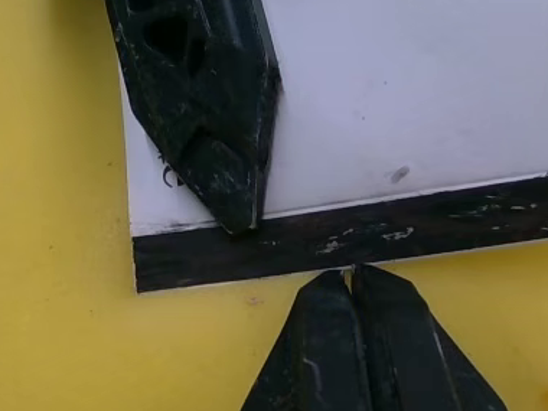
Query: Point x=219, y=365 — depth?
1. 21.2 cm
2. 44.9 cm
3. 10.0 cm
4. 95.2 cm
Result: 3
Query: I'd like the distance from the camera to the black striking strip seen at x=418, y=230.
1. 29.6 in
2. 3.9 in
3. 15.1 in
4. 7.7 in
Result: 2
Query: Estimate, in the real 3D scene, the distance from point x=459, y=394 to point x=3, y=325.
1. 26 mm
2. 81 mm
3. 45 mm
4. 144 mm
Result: 2
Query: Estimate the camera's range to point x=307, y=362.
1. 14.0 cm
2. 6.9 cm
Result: 2
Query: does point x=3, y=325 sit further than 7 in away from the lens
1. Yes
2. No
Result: 2
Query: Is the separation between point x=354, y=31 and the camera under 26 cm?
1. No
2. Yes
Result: 2
